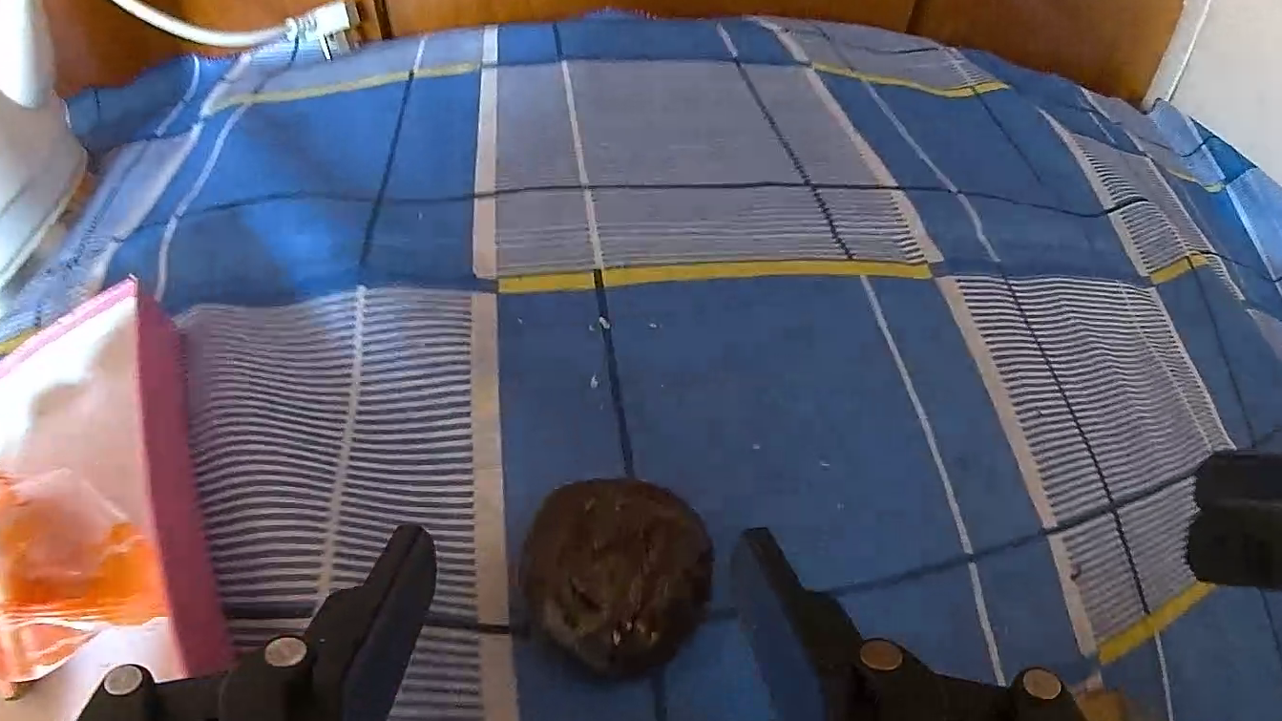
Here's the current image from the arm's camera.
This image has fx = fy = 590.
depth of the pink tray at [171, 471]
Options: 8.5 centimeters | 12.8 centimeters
12.8 centimeters
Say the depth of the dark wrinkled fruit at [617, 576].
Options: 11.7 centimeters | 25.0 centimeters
11.7 centimeters
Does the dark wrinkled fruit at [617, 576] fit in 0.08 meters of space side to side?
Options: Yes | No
Yes
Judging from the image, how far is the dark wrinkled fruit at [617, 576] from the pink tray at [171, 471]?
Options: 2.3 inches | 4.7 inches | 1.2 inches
4.7 inches
